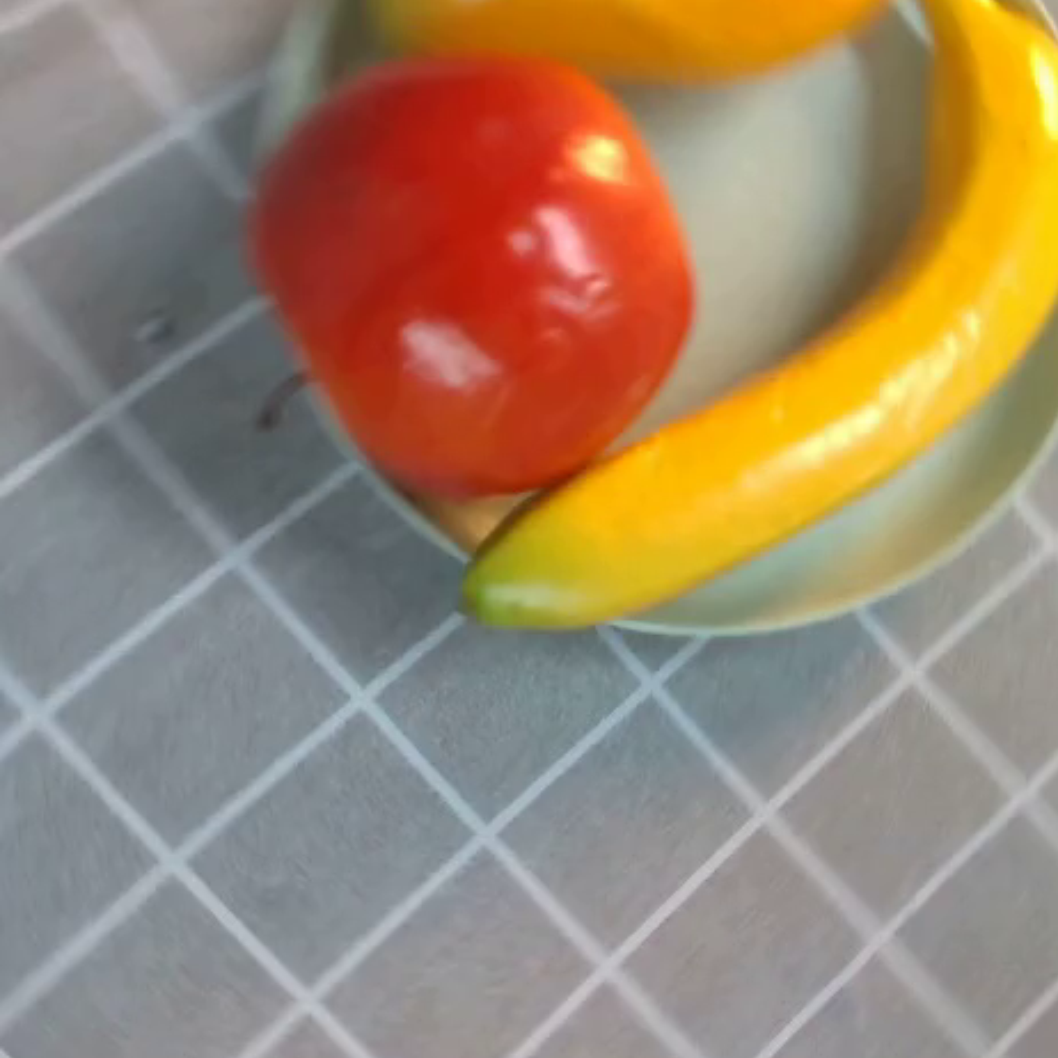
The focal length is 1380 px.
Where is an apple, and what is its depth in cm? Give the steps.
Position in the image: (470, 269)
Edges: (304, 360), (659, 174)
Size in the image = sqrt((659 - 304)^2 + (360 - 174)^2) = 401 px
Real size: about 6.9 cm
Depth = focal length * real size / size in the image = 1380 * 6.9 / 401 = 23.7 cm
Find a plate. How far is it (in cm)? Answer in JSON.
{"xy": [1008, 484], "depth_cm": 29.8}
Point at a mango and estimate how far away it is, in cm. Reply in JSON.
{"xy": [621, 28], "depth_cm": 26.2}
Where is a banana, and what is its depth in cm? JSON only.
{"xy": [848, 383], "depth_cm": 26.1}
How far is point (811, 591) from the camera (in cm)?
29.1
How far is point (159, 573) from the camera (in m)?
0.283
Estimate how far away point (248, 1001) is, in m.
0.279
